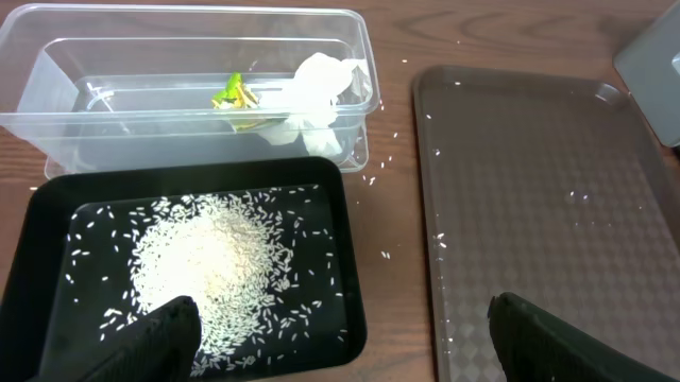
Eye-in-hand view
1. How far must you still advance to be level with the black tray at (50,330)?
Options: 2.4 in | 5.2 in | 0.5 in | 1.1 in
5.2 in
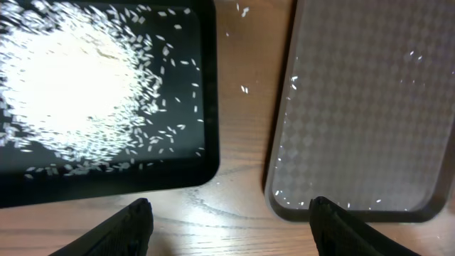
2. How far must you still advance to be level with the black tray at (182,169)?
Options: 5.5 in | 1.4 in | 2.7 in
5.5 in
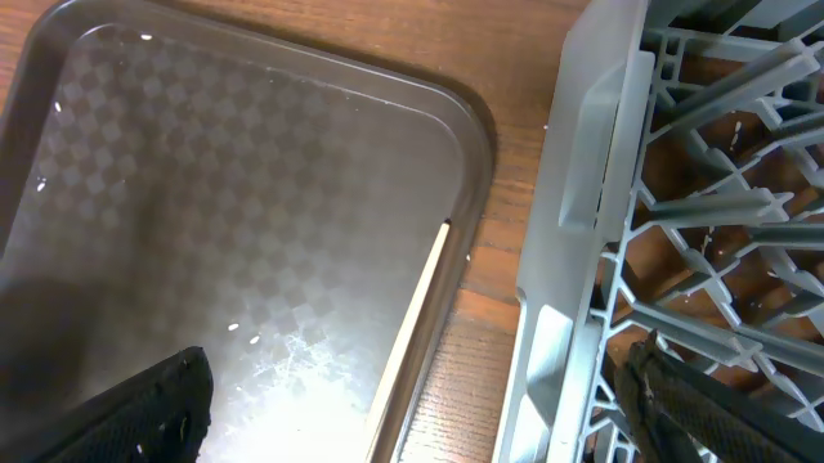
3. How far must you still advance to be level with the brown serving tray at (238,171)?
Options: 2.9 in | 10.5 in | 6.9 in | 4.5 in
6.9 in
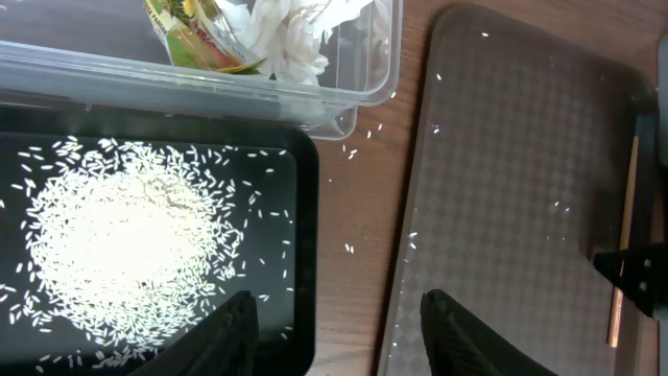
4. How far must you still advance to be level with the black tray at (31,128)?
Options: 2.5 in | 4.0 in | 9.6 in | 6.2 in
6.2 in
